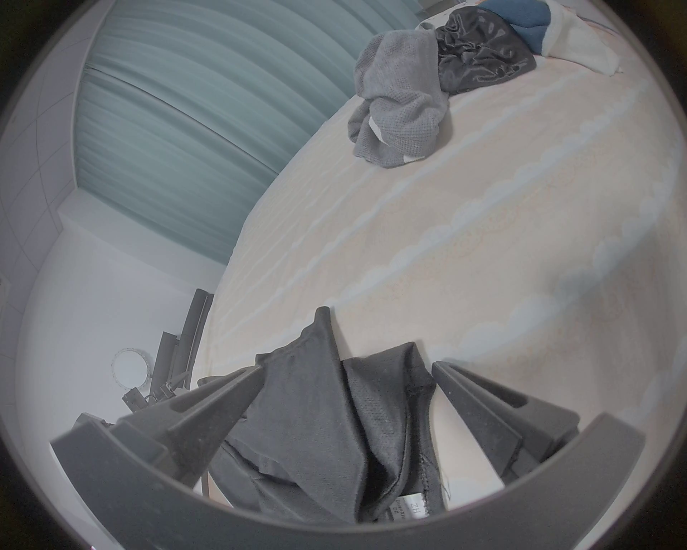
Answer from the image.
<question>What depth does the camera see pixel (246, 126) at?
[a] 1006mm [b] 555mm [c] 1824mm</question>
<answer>a</answer>
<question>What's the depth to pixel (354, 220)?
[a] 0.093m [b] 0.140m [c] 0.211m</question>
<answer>c</answer>
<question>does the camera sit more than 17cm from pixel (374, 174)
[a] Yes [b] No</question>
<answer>a</answer>
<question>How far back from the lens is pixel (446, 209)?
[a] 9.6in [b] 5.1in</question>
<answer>b</answer>
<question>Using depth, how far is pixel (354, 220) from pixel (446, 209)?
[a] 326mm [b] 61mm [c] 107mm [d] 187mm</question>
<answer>c</answer>
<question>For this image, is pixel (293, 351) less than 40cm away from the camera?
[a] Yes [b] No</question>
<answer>a</answer>
